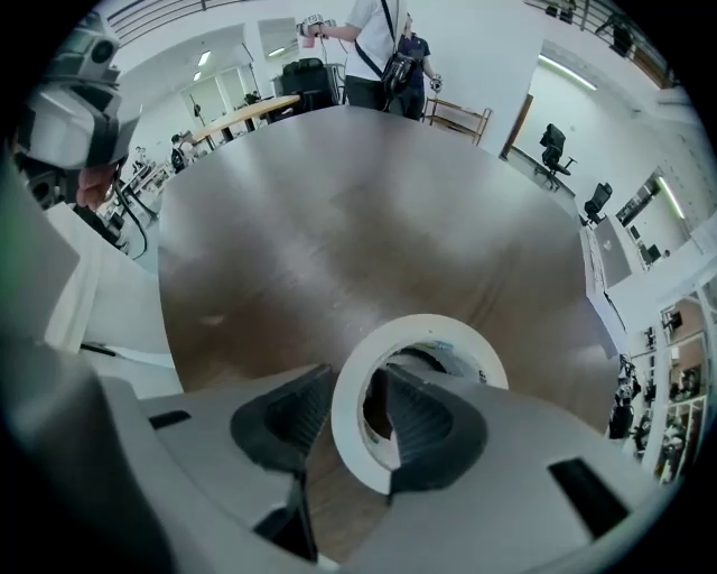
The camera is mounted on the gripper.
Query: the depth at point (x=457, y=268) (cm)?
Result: 18.4 cm.
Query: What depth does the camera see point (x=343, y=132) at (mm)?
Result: 368 mm.
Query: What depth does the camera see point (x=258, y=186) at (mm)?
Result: 253 mm.
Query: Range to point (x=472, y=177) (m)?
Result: 0.281 m.
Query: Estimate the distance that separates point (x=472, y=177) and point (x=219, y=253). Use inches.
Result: 18.7 in.
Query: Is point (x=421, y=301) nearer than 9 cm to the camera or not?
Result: No.
